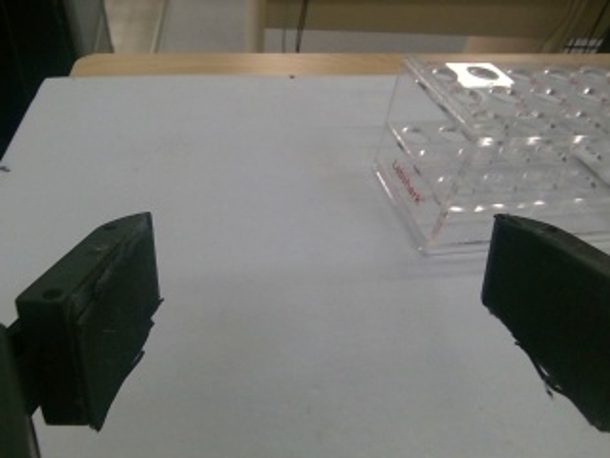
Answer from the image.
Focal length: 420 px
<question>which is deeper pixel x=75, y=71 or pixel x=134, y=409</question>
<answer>pixel x=75, y=71</answer>
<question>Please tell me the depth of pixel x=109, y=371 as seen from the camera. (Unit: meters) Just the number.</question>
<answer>0.071</answer>
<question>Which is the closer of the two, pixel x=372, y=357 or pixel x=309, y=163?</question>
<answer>pixel x=372, y=357</answer>
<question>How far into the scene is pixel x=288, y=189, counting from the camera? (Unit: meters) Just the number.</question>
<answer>0.249</answer>
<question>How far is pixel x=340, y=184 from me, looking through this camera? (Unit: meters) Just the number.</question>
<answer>0.259</answer>
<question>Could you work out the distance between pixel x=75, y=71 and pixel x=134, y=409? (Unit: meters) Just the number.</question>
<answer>0.347</answer>
